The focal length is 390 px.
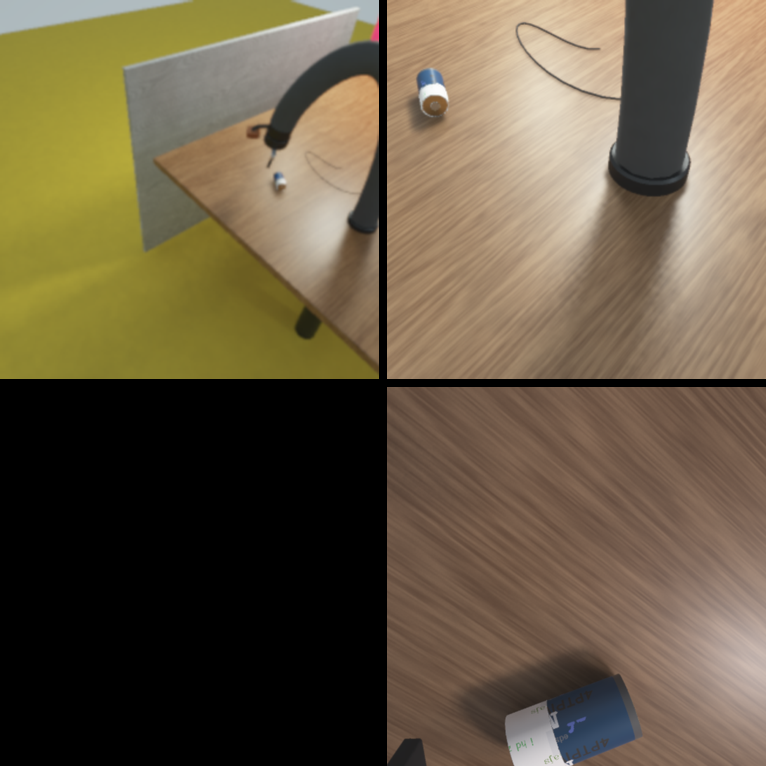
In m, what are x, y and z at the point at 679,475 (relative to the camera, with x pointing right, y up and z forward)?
(0.053, 0.052, 0.195)

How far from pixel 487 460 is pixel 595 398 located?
2.31 inches

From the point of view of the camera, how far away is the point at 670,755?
22.6cm

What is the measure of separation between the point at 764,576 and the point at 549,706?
0.138 metres

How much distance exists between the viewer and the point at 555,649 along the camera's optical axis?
0.204 meters

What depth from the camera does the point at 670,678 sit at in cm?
21.6

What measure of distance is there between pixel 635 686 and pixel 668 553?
7.7 cm

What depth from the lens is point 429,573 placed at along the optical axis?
188mm

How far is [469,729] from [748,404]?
0.222m

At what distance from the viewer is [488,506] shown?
0.185 m

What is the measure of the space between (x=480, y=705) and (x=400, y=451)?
0.423ft

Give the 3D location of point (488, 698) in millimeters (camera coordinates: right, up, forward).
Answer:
(-45, -64, 204)

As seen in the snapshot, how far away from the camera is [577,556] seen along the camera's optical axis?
0.642 ft

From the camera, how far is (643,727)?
0.220 meters

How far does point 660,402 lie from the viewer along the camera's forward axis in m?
0.187

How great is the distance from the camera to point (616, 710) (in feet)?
0.594

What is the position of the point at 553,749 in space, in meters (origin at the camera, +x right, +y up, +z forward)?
(-0.010, -0.079, 0.178)
